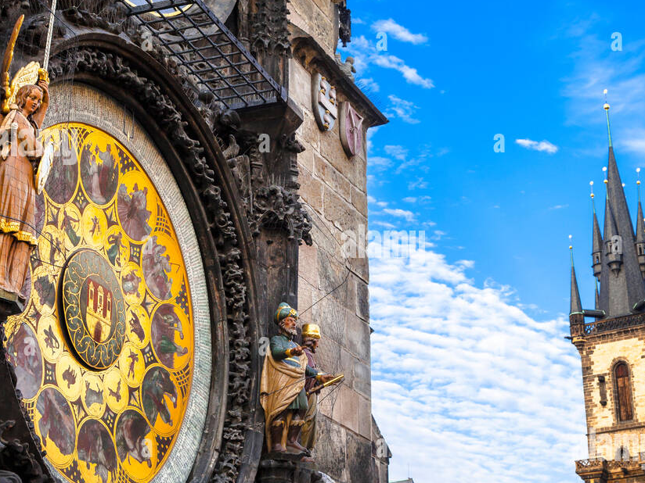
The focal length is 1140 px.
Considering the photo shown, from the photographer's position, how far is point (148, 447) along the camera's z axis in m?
6.17

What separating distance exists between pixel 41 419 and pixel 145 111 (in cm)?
198

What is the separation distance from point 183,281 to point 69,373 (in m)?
1.24

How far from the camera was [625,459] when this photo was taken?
7003 cm

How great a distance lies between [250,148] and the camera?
25.1 feet

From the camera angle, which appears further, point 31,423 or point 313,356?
point 313,356

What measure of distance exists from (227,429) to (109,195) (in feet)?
5.02

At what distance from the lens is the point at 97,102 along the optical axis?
246 inches

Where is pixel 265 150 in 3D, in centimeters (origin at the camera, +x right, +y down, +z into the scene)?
(-38, -61, 772)

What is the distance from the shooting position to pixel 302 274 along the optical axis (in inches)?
349

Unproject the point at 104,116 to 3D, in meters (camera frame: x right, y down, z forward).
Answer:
(-1.18, -0.68, 6.29)

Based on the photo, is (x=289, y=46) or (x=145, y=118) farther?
(x=289, y=46)

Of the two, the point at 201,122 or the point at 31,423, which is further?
the point at 201,122

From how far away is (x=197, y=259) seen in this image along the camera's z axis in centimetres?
697

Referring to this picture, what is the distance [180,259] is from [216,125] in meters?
1.00

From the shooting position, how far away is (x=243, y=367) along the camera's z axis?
6.89m

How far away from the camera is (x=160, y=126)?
264 inches

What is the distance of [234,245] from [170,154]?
72cm

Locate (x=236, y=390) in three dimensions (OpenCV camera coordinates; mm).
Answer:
(-518, 895, 6845)

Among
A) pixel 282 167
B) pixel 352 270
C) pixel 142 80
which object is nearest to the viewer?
pixel 142 80

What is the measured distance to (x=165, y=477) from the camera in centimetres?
622

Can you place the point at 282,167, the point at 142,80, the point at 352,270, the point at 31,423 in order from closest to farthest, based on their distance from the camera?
1. the point at 31,423
2. the point at 142,80
3. the point at 282,167
4. the point at 352,270

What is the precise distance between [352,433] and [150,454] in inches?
121
